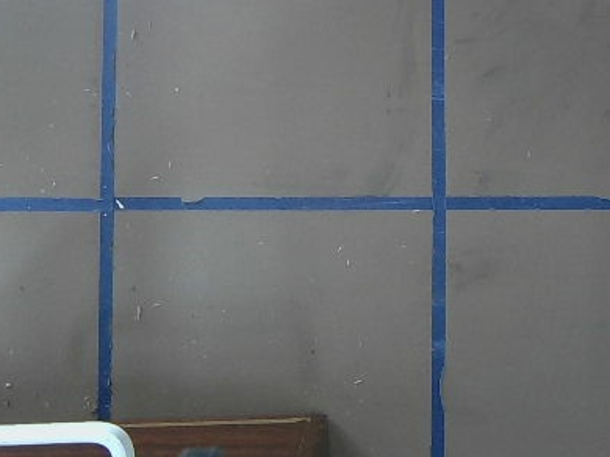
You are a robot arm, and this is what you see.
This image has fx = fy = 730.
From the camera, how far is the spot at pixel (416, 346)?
Its depth is about 0.533 m.
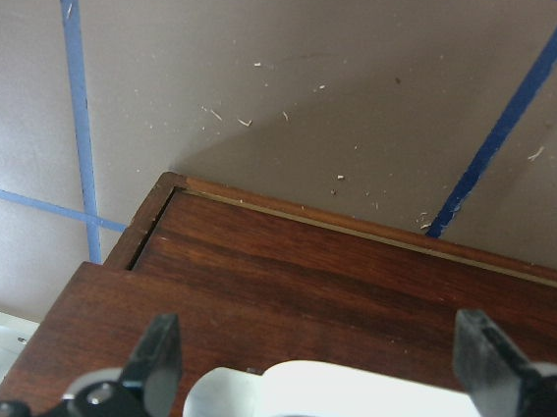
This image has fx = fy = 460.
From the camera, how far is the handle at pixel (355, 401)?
Its depth is about 0.184 m.
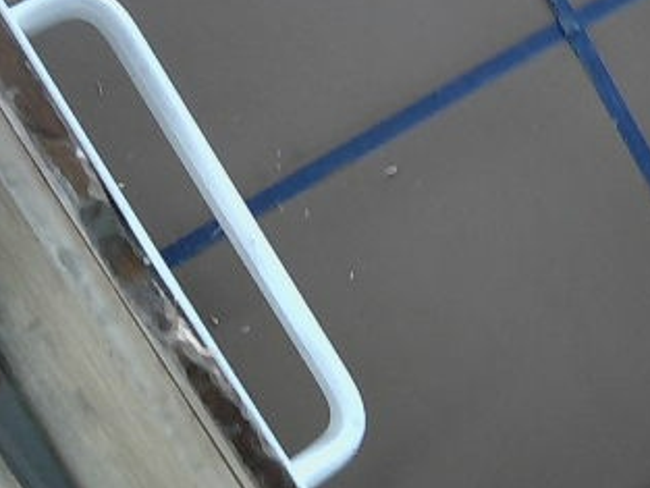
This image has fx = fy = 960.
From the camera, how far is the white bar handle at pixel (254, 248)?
Its depth is about 0.288 m.
